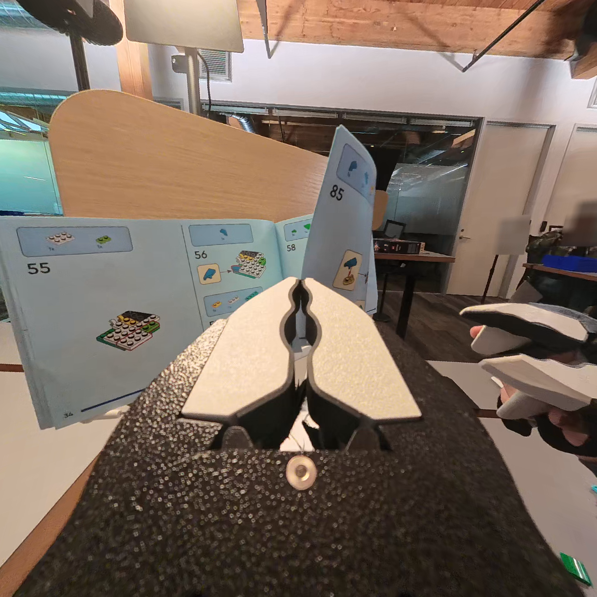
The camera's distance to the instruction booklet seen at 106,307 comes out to 16.8 cm.
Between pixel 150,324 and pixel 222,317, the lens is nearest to pixel 150,324.
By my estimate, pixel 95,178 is 16.7 cm from the camera.
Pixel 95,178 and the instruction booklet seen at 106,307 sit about 8.6 cm from each other.
